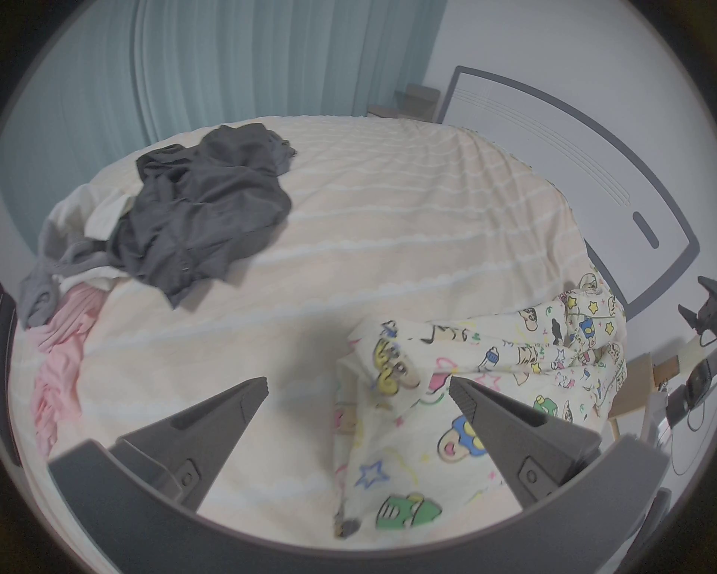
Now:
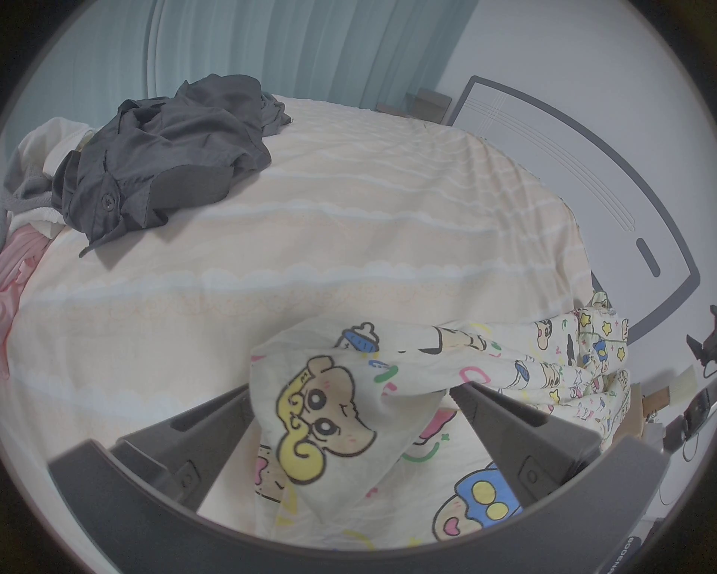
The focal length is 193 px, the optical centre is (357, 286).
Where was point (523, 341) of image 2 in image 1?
[505, 328]
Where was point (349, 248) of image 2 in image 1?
[366, 275]
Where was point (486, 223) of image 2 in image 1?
[476, 227]
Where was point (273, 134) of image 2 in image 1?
[285, 172]
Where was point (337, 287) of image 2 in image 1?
[362, 305]
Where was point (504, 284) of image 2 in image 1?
[489, 282]
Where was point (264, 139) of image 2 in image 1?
[280, 180]
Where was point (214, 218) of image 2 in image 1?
[266, 264]
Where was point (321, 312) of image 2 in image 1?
[355, 322]
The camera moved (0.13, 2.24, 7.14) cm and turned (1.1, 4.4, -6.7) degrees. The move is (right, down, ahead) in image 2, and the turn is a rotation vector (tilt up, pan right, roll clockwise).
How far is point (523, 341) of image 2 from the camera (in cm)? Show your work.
Match in image 1: (505, 328)
Lens distortion: too large to triangulate
Depth by eye ≈ 14.5 cm
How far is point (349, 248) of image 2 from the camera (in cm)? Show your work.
Match in image 1: (366, 275)
Lens distortion: small
Without the rotation = (366, 275) rotated by (-1.1, -4.4, 6.7) degrees = (352, 279)
Shift in y = 279 − 248 = 31 px
Pixels from centre = 279 − 286 = -7 px
Depth = (focal length × move down − pixels from centre × move ahead) ÷ shift = (193 × 2.24 − (-7) × 7.14) ÷ 31 = (432.32 − (-49.98)) ÷ 31 = 482.3 ÷ 31 = 15.6 cm
